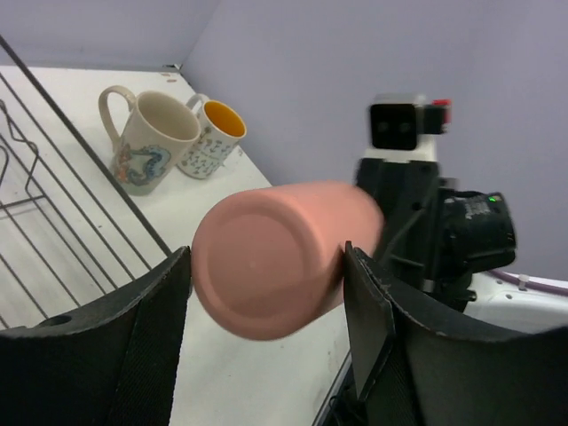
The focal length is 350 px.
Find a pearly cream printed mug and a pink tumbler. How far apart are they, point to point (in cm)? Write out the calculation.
Pearly cream printed mug: at (222, 119), depth: about 62.7 cm
Pink tumbler: at (267, 250), depth: about 13.1 cm
Gap across the image: about 22.0 cm
Depth gap = 62.7 - 13.1 = 49.6 cm
Straight-line distance = sqrt(gap across the image^2 + depth gap^2) = sqrt(22.0^2 + 49.6^2) = 54.3 cm
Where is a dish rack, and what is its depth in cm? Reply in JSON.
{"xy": [77, 240], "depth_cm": 43.0}
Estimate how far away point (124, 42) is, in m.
0.686
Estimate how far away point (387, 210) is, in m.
0.237
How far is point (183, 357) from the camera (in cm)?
43.3
